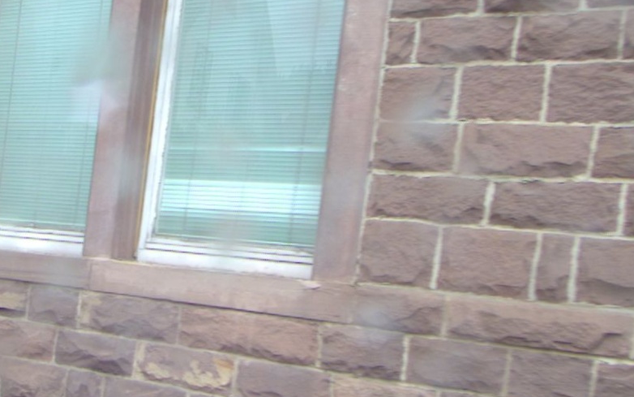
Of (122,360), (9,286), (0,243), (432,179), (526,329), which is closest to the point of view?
(526,329)

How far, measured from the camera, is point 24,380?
11.0 feet

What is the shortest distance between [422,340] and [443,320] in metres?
0.10

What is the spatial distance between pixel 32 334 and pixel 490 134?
6.77ft

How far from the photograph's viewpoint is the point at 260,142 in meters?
3.57

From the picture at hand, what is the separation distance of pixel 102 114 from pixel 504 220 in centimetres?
179

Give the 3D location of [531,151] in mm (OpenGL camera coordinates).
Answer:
(699, 139, -2977)

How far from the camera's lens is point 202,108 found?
371 centimetres

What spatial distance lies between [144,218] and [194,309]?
0.57 m

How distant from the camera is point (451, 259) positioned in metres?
2.99

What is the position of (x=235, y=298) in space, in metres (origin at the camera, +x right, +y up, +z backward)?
(-0.33, -0.38, -3.23)

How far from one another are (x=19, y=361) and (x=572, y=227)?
233cm

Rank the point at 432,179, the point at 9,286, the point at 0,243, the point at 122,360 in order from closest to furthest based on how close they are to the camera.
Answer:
the point at 432,179 < the point at 122,360 < the point at 9,286 < the point at 0,243

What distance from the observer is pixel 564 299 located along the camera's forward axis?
289 centimetres

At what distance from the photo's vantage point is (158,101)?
3691 mm

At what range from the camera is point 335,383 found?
9.87ft

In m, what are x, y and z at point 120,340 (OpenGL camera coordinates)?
(-0.84, -0.58, -3.35)

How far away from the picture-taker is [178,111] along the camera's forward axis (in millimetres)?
3725

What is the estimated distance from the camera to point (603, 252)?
2.87 meters

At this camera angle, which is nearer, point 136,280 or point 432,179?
point 432,179

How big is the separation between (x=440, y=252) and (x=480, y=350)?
0.36 metres

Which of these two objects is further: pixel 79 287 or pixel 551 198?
pixel 79 287

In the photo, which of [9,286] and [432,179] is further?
[9,286]
